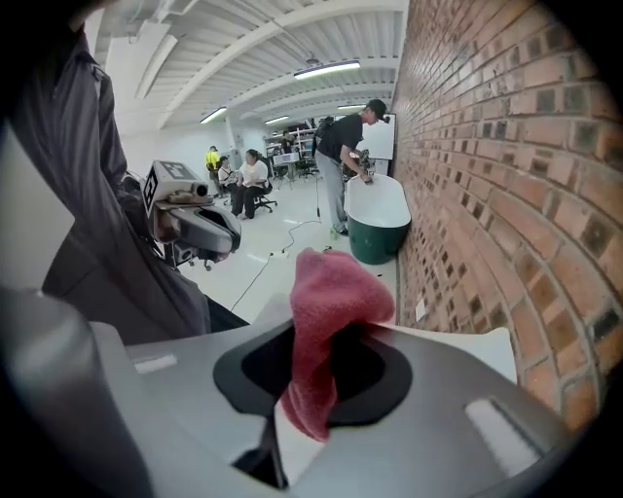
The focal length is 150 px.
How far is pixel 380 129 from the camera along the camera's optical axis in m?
2.258

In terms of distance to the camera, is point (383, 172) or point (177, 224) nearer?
point (177, 224)

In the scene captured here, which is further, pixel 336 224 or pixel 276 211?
pixel 276 211

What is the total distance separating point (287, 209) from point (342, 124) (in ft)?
6.113

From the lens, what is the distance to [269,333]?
0.077m

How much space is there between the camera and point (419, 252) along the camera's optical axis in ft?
2.749

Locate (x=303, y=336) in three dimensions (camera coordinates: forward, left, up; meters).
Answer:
(0.079, 0.007, -0.053)

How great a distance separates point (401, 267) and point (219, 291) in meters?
1.870

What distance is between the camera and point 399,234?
1.157m

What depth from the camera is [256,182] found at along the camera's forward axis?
2.417 metres

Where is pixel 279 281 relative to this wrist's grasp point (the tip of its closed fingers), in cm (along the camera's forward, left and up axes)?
(136.6, 34.9, -31.0)

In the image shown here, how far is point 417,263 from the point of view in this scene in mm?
842

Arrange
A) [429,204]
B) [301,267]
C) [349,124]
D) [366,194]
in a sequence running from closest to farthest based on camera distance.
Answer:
[301,267] < [429,204] < [349,124] < [366,194]

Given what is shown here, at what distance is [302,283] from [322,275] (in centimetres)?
1.6

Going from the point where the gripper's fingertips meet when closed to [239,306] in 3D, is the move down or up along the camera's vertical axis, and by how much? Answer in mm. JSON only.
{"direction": "down", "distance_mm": 529}

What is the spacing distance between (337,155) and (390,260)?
1.258m

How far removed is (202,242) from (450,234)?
75.2 centimetres

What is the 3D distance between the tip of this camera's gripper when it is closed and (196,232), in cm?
14.6

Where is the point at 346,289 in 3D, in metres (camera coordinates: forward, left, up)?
(0.087, -0.019, -0.026)

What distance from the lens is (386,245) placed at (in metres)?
1.245

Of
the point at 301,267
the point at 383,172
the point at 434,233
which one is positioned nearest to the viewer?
the point at 301,267

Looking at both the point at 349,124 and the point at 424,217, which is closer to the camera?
the point at 424,217

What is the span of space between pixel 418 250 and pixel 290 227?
1.822 meters

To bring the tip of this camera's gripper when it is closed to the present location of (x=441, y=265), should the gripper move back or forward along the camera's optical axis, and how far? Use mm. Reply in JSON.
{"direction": "forward", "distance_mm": 409}

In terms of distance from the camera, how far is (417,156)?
3.275ft

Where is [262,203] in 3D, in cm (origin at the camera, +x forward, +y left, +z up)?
(288.6, 107.5, 88.2)

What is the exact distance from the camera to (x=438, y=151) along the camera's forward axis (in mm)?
575
